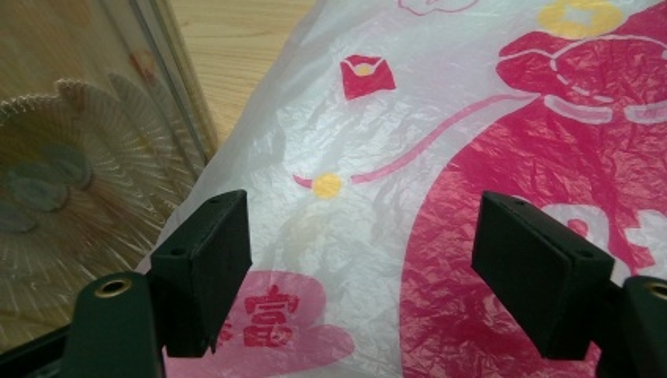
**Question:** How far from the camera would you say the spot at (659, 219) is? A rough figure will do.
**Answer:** ~5 in

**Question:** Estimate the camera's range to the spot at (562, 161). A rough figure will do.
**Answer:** ~5 in

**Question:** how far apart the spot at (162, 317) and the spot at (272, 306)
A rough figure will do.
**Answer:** ~2 in

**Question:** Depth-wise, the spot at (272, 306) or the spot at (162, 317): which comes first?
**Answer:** the spot at (162, 317)

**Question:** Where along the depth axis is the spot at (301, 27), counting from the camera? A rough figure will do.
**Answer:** ~9 in

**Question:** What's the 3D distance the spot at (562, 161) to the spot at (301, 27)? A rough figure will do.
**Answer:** ~7 in

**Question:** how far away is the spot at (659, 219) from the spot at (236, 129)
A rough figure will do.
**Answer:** ~7 in

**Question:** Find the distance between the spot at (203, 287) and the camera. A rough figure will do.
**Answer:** ~3 in

